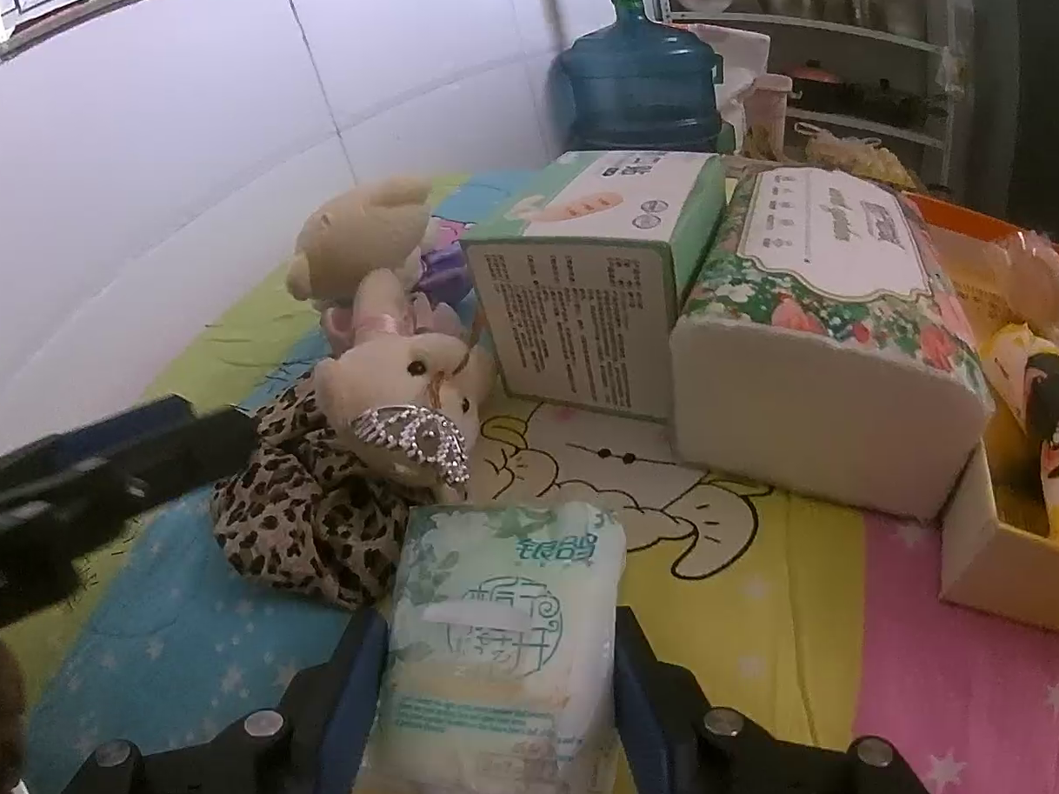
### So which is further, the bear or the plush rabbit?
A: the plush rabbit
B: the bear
B

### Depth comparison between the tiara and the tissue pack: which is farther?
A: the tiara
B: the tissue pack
A

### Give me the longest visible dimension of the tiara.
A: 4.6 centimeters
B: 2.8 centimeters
B

